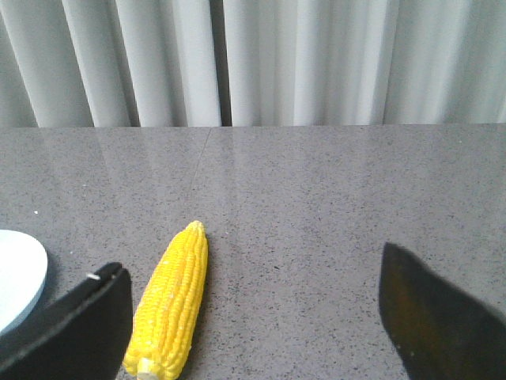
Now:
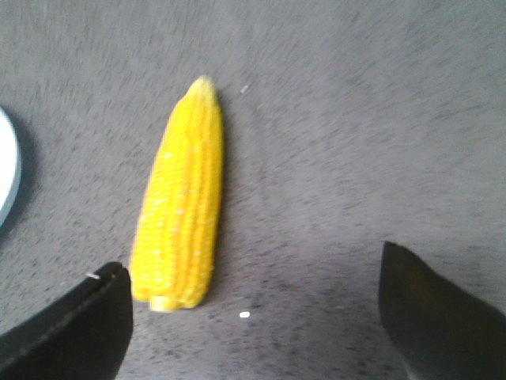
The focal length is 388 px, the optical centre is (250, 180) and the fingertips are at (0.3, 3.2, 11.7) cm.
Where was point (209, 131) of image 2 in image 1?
[198, 250]
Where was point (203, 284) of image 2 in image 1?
[182, 354]
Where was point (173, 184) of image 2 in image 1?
[168, 279]
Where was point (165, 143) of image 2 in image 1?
[166, 255]
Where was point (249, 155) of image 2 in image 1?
[227, 275]
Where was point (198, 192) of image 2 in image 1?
[186, 286]
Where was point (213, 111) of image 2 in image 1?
[202, 239]
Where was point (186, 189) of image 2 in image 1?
[178, 282]
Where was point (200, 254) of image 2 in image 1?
[182, 329]
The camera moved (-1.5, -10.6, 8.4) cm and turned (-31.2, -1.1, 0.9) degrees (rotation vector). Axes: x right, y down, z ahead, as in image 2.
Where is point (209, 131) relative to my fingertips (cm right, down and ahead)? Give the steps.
Match in image 1: (198, 250)
Lens distortion: small
Without the rotation = (198, 250) rotated by (31.2, 1.1, -0.9) degrees = (203, 32)
Shift in y = 32 − 131 = -99 px
Pixels from centre = 32 − 180 = -148 px
Depth = (focal length × move down − pixels from centre × move ahead) ÷ shift = (388 × (-10.6) − (-148) × 8.4) ÷ (-99) = (-4112.8 − (-1243.2)) ÷ (-99) = -2869.6 ÷ (-99) = 29.0 cm
Right of the camera = (x − centre x) × depth ÷ focal length = (209 − 250) × 29.0 ÷ 388 = -3.1 cm
Down from the camera = (y − centre y) × depth ÷ focal length = (131 − 180) × 29.0 ÷ 388 = -3.7 cm
Offset = (right, down, depth) − fingertips = (-3.1, -3.7, 29.0) − (0.3, 3.2, 11.7) = (-3.4, -6.9, 17.3) cm
Would closing now pinch that exact spot? no
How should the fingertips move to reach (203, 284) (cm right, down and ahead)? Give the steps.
Match in image 1: (182, 354)
Lens distortion: small
Without the rotation = (182, 354) rotated by (31.2, 1.1, -0.9) degrees = (196, 133)
Shift in y = 133 − 284 = -151 px
Pixels from centre = 133 − 180 = -47 px
Depth = (focal length × move down − pixels from centre × move ahead) ÷ shift = (388 × (-10.6) − (-47) × 8.4) ÷ (-151) = (-4112.8 − (-394.8)) ÷ (-151) = -3718 ÷ (-151) = 24.6 cm
Right of the camera = (x − centre x) × depth ÷ focal length = (203 − 250) × 24.6 ÷ 388 = -3.0 cm
Down from the camera = (y − centre y) × depth ÷ focal length = (284 − 180) × 24.6 ÷ 388 = 6.6 cm
Offset = (right, down, depth) − fingertips = (-3.0, 6.6, 24.6) − (0.3, 3.2, 11.7) = (-3.3, 3.4, 12.9) cm
Would closing now pinch that exact spot? no
